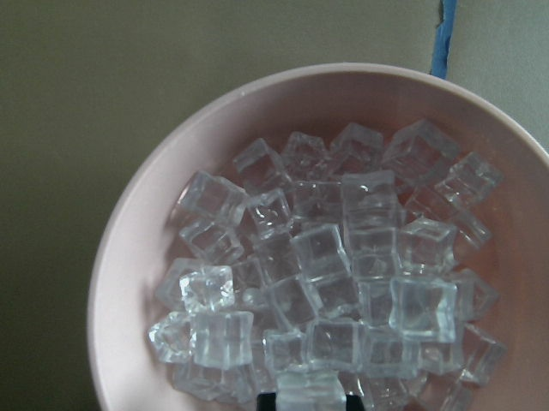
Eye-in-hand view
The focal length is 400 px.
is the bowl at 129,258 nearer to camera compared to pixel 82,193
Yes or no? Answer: Yes
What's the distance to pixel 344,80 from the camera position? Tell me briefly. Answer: Estimated at 155 millimetres.
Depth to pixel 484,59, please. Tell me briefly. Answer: About 251 millimetres from the camera.
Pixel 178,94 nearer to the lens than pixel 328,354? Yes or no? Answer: No
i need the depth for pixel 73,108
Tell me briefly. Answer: 245 millimetres.
